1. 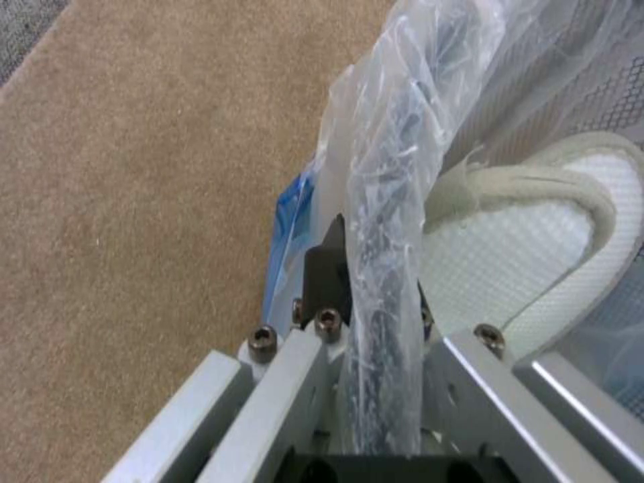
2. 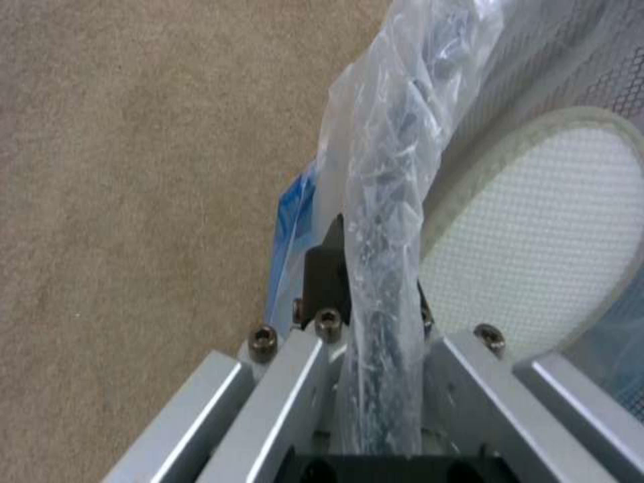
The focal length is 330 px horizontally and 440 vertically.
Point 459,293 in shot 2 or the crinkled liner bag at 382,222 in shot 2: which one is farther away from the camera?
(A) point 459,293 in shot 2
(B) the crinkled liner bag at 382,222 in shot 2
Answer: A
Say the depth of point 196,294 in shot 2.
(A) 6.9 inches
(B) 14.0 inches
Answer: B
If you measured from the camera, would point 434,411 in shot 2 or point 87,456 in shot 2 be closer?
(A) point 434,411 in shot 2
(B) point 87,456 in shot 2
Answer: A
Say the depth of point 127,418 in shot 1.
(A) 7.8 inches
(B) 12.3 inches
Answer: B
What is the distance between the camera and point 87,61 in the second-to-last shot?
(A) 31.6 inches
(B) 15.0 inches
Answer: B
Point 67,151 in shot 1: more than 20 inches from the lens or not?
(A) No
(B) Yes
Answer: A
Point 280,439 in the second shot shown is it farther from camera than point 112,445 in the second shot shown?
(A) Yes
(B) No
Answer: B
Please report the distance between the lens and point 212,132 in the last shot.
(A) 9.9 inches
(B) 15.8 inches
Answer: B
